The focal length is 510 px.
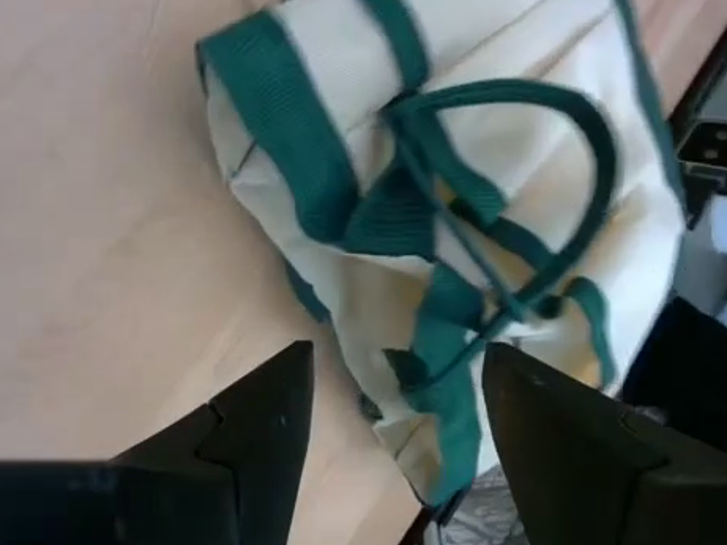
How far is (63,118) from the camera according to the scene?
136 millimetres

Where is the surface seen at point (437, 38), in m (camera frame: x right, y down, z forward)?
(0.021, -0.066, 0.144)

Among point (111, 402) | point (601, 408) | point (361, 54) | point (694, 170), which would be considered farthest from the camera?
point (694, 170)

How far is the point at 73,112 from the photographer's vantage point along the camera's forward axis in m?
0.137

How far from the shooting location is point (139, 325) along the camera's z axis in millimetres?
165

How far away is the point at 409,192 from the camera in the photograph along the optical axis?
0.471 ft

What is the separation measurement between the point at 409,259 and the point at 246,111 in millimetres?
61

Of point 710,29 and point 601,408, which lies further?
point 710,29

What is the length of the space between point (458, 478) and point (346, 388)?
0.066 metres

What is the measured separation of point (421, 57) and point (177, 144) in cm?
7.9

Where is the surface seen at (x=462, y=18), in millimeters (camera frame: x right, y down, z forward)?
(29, -74, 148)

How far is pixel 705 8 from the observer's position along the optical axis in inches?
15.24

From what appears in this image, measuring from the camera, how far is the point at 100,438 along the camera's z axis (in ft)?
0.541

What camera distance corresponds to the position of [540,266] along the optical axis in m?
0.167

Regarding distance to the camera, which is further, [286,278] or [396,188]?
[286,278]

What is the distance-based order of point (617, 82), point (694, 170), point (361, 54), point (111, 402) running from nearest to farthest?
point (361, 54) → point (111, 402) → point (617, 82) → point (694, 170)

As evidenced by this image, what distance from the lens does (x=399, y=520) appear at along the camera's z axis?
29.8cm

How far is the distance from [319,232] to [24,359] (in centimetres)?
9.3

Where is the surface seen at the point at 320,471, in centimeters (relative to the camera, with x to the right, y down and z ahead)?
(-2.1, 9.5, 24.2)

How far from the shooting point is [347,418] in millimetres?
244

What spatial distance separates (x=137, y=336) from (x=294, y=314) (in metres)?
0.062

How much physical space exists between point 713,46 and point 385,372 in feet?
1.374

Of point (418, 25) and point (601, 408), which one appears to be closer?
point (601, 408)
